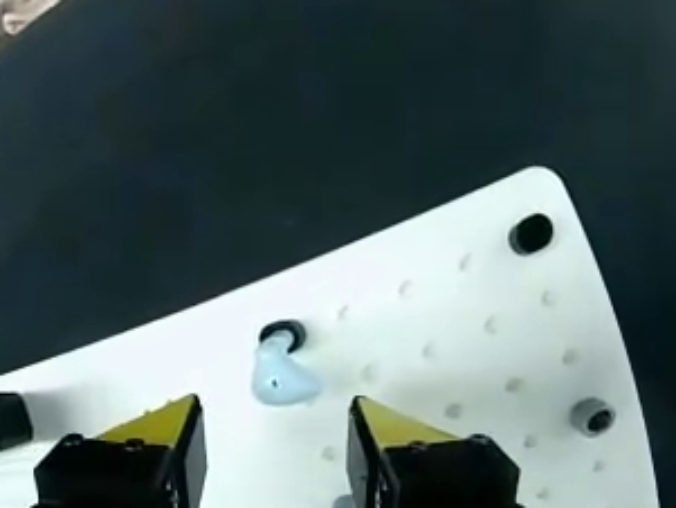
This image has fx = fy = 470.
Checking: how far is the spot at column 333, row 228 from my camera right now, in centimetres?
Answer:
15.8 centimetres
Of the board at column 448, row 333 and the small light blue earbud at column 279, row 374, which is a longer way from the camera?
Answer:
The board
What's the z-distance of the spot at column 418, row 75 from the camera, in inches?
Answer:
6.3 inches
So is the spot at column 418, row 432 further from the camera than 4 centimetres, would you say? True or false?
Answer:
True
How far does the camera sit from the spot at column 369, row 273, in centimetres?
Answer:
14.4 centimetres
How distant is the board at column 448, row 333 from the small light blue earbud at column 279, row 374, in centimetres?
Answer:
5.5 centimetres
